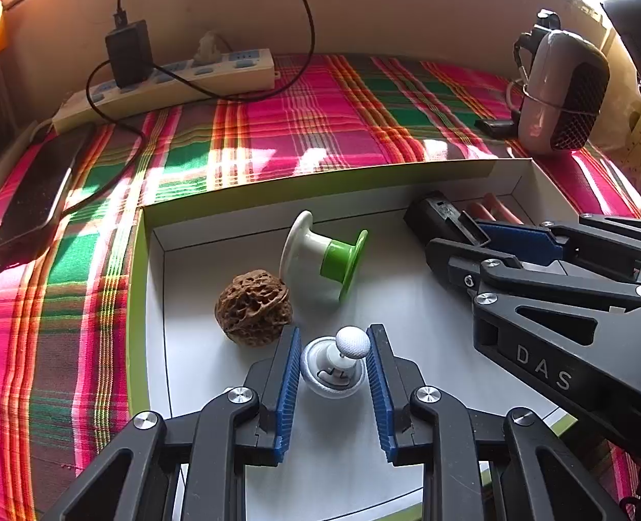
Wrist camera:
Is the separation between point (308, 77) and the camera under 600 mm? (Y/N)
Y
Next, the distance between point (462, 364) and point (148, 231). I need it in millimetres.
160 mm or so.
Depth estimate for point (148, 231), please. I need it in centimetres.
13.5 cm from the camera.
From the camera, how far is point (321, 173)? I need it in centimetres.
Maybe 14.6 cm.
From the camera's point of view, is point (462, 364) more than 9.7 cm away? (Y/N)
Y
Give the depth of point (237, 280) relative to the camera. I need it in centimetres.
I'd estimate 12.0 cm.
